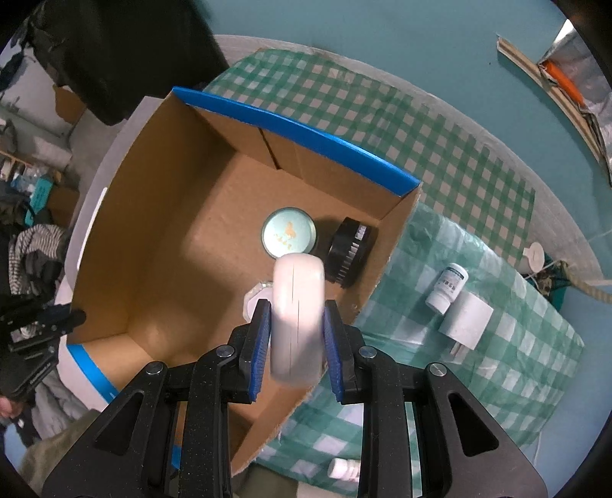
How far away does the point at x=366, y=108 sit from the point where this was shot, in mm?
581

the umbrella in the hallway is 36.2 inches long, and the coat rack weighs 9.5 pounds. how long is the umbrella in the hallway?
the umbrella is 36.2 inches long.

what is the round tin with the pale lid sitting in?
it's sitting in the cardboard box.

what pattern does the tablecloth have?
it has a checkered gingham pattern.

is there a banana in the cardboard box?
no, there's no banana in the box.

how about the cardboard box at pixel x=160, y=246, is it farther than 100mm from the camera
yes

